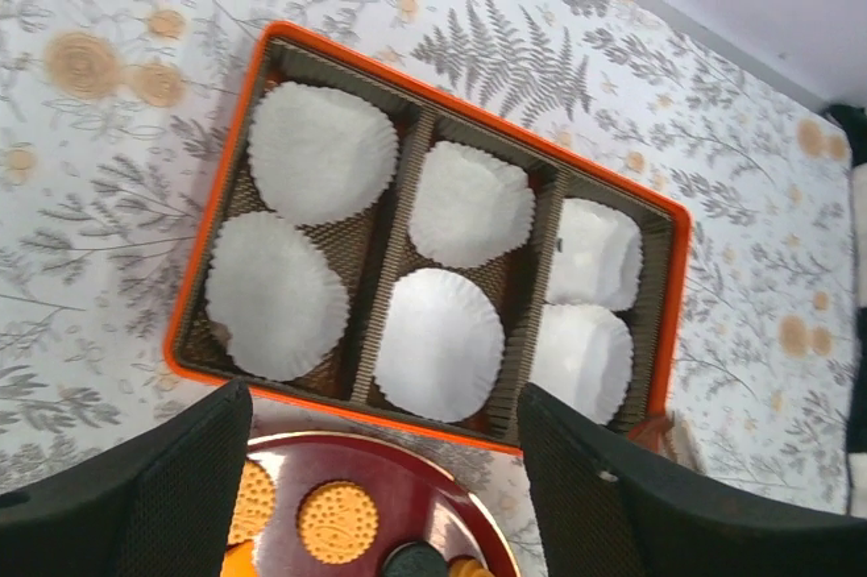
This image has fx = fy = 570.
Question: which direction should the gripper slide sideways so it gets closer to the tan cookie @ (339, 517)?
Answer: left

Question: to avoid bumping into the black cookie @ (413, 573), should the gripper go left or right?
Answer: left

